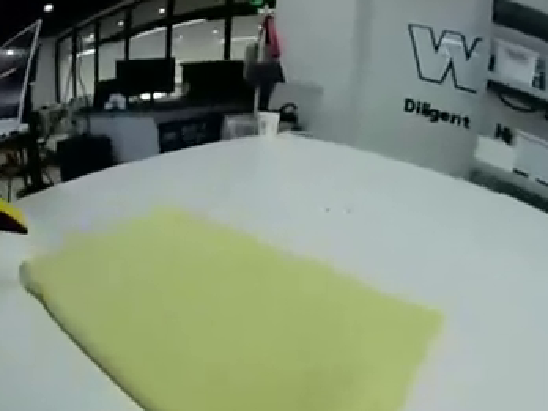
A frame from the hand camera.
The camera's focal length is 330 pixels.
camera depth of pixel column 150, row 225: 0.409 metres
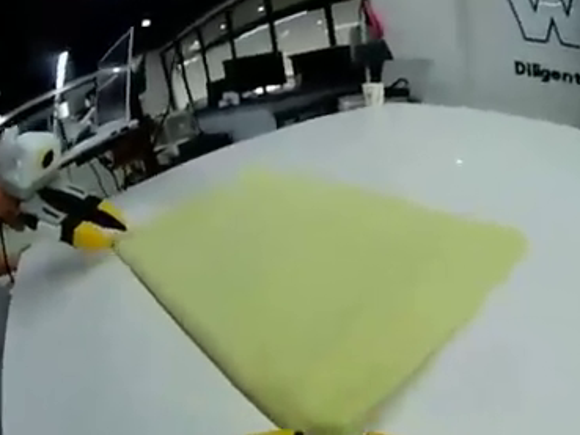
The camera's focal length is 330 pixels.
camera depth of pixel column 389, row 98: 2.131 metres
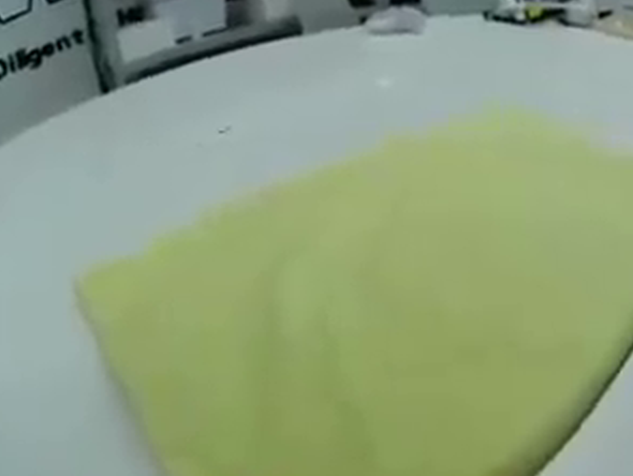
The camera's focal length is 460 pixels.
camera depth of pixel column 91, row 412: 0.162 metres
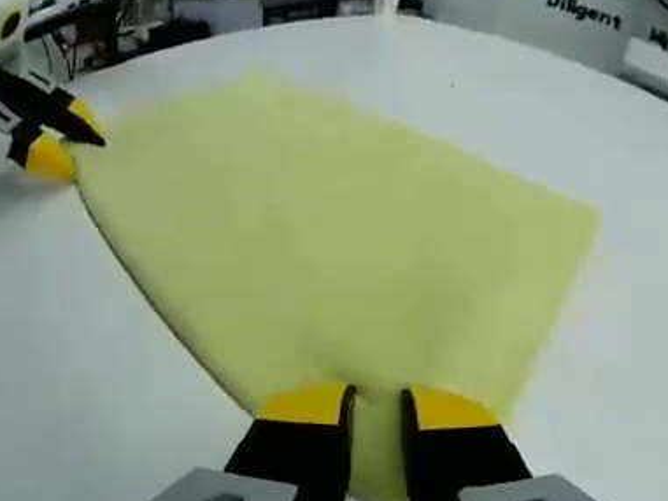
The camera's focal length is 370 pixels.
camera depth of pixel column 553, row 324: 0.148 metres
